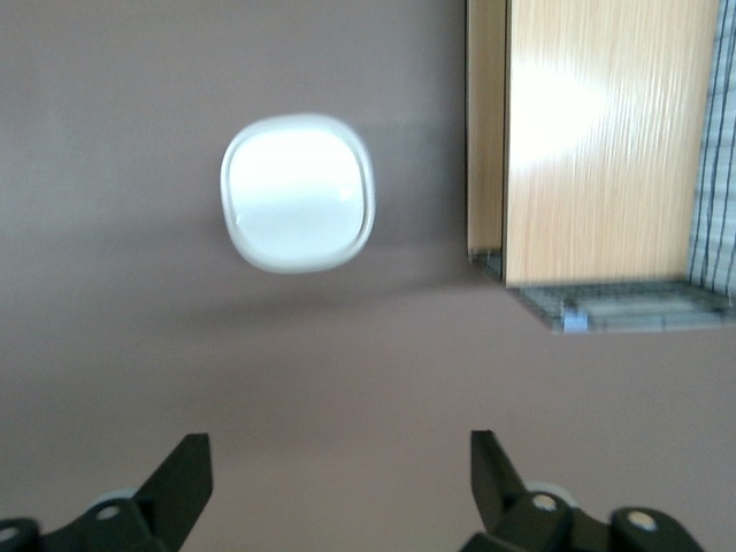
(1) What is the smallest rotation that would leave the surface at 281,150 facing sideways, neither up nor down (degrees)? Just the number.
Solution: 86
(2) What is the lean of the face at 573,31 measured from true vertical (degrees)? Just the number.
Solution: 86
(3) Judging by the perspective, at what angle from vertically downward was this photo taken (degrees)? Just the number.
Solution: 14
